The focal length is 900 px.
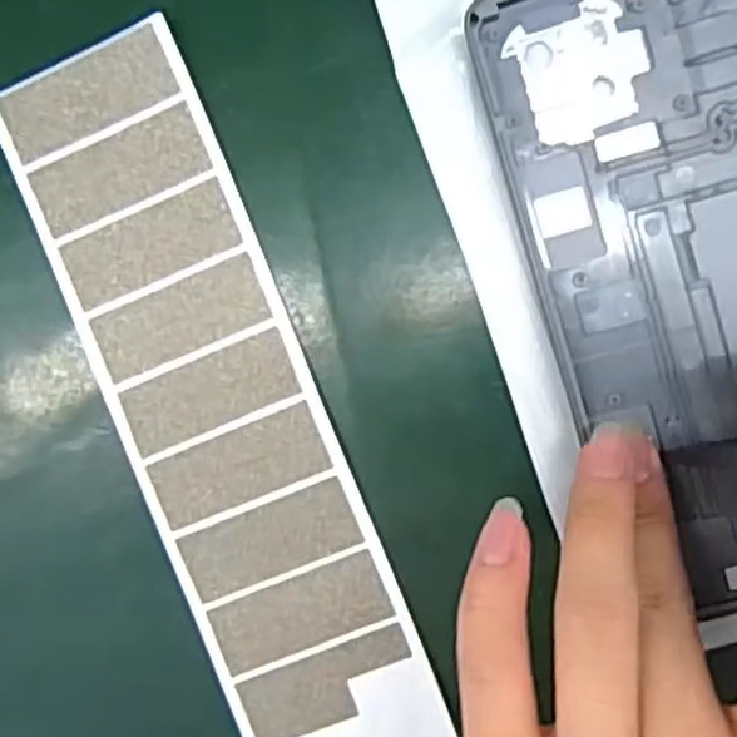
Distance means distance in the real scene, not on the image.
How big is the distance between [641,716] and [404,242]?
0.419 ft

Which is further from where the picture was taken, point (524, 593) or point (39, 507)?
point (39, 507)

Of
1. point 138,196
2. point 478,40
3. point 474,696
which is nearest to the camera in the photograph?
point 474,696

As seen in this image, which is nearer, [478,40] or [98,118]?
[478,40]

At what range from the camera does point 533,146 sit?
23.0 cm

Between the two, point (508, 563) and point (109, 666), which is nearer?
point (508, 563)

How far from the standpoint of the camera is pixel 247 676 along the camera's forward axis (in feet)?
0.825

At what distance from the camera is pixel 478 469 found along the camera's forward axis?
0.238 meters

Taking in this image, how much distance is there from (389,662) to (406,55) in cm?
16.1

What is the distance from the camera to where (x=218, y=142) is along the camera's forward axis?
0.811 feet

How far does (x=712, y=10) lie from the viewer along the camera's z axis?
222mm

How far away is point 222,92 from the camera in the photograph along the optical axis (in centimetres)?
24.6

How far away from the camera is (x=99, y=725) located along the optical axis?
26.0 centimetres

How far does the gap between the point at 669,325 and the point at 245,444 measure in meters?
0.117

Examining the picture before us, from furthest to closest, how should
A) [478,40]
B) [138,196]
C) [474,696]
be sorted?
[138,196] → [478,40] → [474,696]

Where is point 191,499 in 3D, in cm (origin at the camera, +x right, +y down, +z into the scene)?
(-4.9, 3.6, 25.1)

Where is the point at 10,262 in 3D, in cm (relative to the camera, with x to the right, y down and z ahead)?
(-9.8, -2.9, 25.5)

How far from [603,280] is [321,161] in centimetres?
8.1

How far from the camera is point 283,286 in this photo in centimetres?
24.5

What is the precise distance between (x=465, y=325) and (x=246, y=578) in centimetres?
9.2

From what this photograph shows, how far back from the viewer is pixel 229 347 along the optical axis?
248mm

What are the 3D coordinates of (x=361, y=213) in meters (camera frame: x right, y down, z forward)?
(-0.002, -0.041, 0.240)
